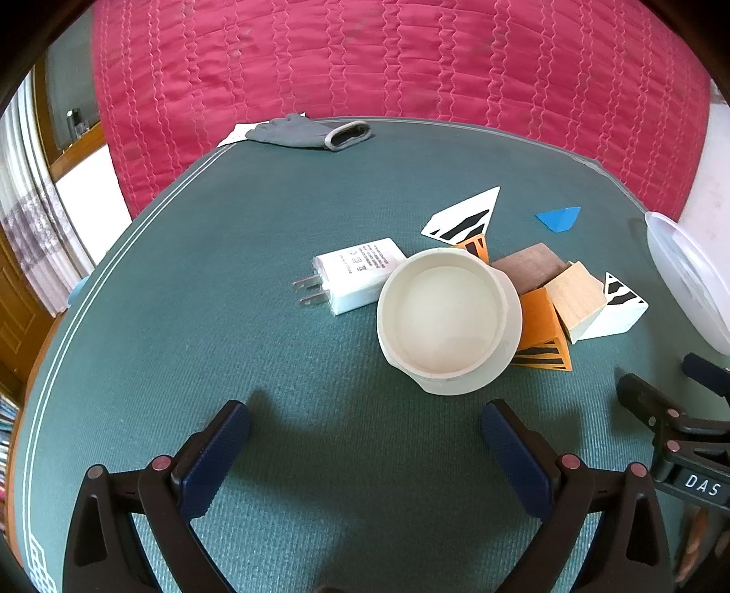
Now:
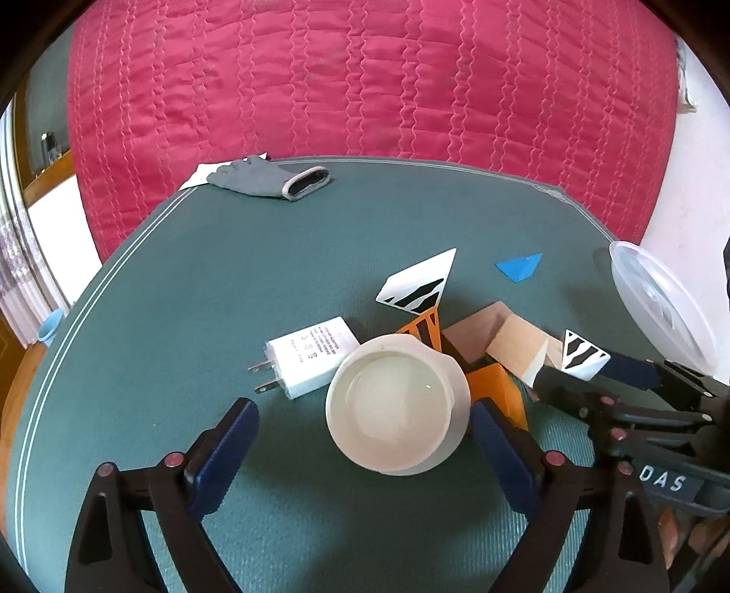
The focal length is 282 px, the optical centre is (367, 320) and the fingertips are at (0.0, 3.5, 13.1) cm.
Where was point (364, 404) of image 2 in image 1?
[416, 308]
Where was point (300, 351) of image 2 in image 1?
[349, 264]
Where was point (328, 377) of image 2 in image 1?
[376, 290]
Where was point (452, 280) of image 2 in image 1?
[495, 221]
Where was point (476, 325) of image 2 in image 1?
[519, 261]
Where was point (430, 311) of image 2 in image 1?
[477, 236]
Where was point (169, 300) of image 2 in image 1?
[208, 236]
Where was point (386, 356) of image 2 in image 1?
[439, 266]
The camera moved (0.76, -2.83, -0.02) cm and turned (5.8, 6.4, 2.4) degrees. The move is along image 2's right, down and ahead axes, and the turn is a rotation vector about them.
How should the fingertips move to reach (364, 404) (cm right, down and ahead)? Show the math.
Same point in image 1: (416, 308)
Lens distortion: small
Corrected for the turn = (416, 308) rotated by (-5.8, -6.4, -2.4) degrees = (384, 335)
Shift in y = 335 - 404 = -69 px
Pixels from centre = 335 - 320 = 15 px
Depth = (focal length * move down - pixels from centre * move ahead) / shift = (282 * (-2.83) - 15 * (-0.02)) / (-69) = (-798.06 - (-0.3)) / (-69) = -797.76 / (-69) = 11.6 cm
Right of the camera = (x - centre x) * depth / focal length = (364 - 367) * 11.6 / 282 = -0.1 cm
Down from the camera = (y - centre y) * depth / focal length = (404 - 320) * 11.6 / 282 = 3.5 cm
From the fingertips = (right, down, depth) - fingertips = (-0.1, 3.5, 11.6) - (0.0, 3.5, 13.1) = (-0.1, 0.0, -1.5) cm
Between the fingers? yes
